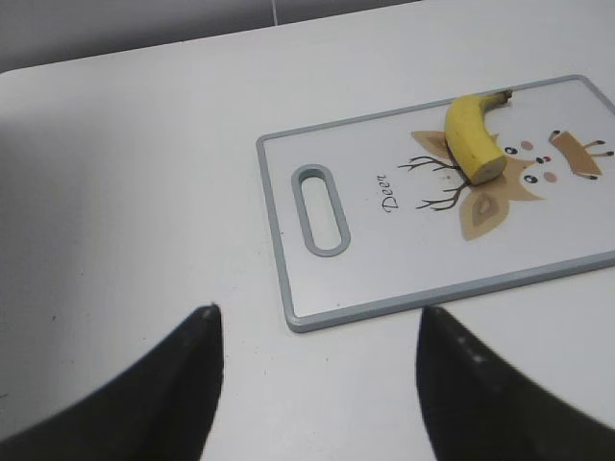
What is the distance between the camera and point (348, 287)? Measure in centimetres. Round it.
37 cm, roughly.

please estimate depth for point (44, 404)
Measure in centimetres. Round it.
Estimated at 33 cm.

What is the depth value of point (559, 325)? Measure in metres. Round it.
Looks like 0.35 m.

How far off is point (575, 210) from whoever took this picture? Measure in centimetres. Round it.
Estimated at 41 cm.

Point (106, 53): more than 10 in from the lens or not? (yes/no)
Yes

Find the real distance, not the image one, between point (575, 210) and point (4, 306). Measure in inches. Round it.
About 19 in.

